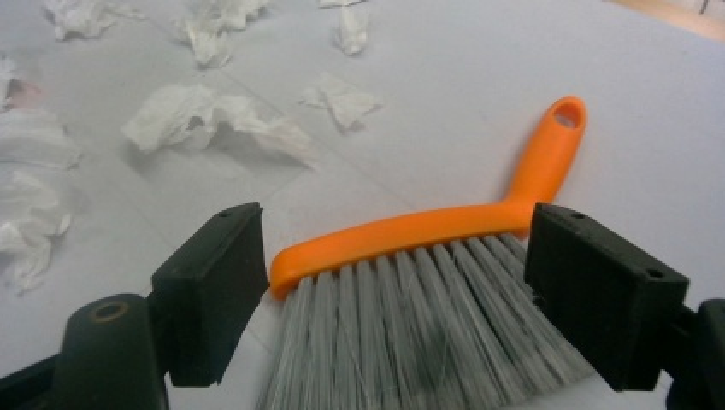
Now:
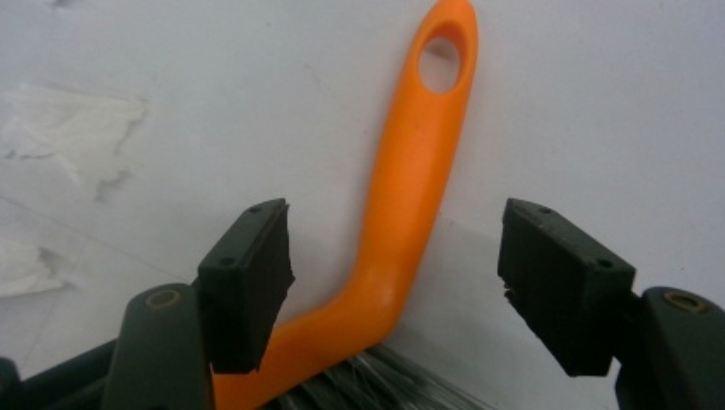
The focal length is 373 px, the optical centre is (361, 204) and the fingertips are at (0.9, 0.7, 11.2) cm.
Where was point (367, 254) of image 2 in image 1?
[517, 189]
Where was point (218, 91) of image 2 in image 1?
[426, 108]
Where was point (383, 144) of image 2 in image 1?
[529, 144]
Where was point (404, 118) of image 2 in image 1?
[545, 132]
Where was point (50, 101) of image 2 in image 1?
[339, 84]
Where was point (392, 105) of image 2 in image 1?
[536, 129]
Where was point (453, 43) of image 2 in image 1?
[572, 114]
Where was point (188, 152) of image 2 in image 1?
[403, 128]
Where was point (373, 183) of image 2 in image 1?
[521, 160]
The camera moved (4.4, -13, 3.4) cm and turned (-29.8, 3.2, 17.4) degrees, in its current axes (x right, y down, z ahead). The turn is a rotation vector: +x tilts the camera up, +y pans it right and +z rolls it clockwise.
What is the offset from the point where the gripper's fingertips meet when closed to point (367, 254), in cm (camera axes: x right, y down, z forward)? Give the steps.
In image 1: (517, 189)
Lens distortion: small
With the camera's turn undone = (517, 189) rotated by (29.8, -3.2, -17.4) degrees = (476, -81)
Shift in y = -81 − 254 = -335 px
Pixels from centre = -81 − 204 = -285 px
Depth = (focal length × move down − pixels from centre × move ahead) ÷ shift = (373 × (-13) − (-285) × 3.4) ÷ (-335) = (-4849 − (-969)) ÷ (-335) = -3880 ÷ (-335) = 11.6 cm
Right of the camera = (x − centre x) × depth ÷ focal length = (367 − 361) × 11.6 ÷ 373 = 0.2 cm
Down from the camera = (y − centre y) × depth ÷ focal length = (254 − 204) × 11.6 ÷ 373 = 1.6 cm
Offset = (right, down, depth) − fingertips = (0.2, 1.6, 11.6) − (0.9, 0.7, 11.2) = (-0.7, 0.9, 0.4) cm
Would closing now pinch that exact spot? yes
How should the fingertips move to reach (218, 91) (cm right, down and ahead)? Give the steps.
In image 1: (426, 108)
Lens distortion: small
With the camera's turn undone = (426, 108) rotated by (29.8, -3.2, -17.4) degrees = (344, -174)
Shift in y = -174 − 91 = -265 px
Pixels from centre = -174 − 204 = -378 px
Depth = (focal length × move down − pixels from centre × move ahead) ÷ shift = (373 × (-13) − (-378) × 3.4) ÷ (-265) = (-4849 − (-1285.2)) ÷ (-265) = -3563.8 ÷ (-265) = 13.4 cm
Right of the camera = (x − centre x) × depth ÷ focal length = (218 − 361) × 13.4 ÷ 373 = -5.1 cm
Down from the camera = (y − centre y) × depth ÷ focal length = (91 − 204) × 13.4 ÷ 373 = -4.1 cm
Offset = (right, down, depth) − fingertips = (-5.1, -4.1, 13.4) − (0.9, 0.7, 11.2) = (-6.0, -4.8, 2.2) cm
Would closing now pinch that exact spot? no
